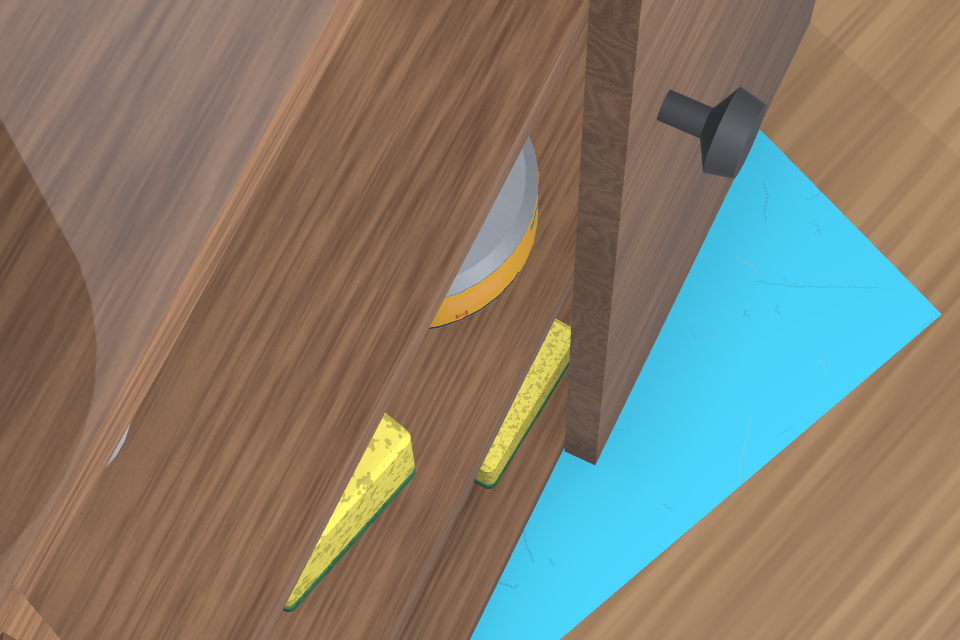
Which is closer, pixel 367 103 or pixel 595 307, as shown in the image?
pixel 367 103

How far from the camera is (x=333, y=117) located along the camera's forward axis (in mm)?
605

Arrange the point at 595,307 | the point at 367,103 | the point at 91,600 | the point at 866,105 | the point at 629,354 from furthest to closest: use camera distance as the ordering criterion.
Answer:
the point at 866,105, the point at 629,354, the point at 595,307, the point at 367,103, the point at 91,600

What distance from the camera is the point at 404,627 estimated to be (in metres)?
0.953

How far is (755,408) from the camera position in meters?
0.995

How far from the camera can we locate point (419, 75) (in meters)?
0.609

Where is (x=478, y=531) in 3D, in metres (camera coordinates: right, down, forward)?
(-0.001, 0.085, 0.966)

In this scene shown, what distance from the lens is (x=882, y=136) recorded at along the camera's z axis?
1.036 metres

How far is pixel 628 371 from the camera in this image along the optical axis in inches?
37.43

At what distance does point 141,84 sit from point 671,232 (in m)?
0.504

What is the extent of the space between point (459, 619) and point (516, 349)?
0.200m

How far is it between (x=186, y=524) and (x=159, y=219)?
0.636 ft

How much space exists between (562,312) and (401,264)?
40.8 centimetres

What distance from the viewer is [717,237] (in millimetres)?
1021

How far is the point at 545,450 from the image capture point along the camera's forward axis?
97.6 centimetres

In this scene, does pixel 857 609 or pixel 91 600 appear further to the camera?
pixel 857 609

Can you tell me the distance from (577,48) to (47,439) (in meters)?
0.472

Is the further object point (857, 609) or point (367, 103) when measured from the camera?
point (857, 609)

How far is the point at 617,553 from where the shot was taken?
3.200ft

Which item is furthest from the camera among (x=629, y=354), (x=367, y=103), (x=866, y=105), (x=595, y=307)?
(x=866, y=105)

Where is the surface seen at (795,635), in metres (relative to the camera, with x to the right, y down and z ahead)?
(0.126, 0.126, 0.964)

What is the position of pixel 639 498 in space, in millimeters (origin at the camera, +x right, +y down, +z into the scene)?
(65, 73, 983)

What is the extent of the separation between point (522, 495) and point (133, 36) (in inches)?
23.12
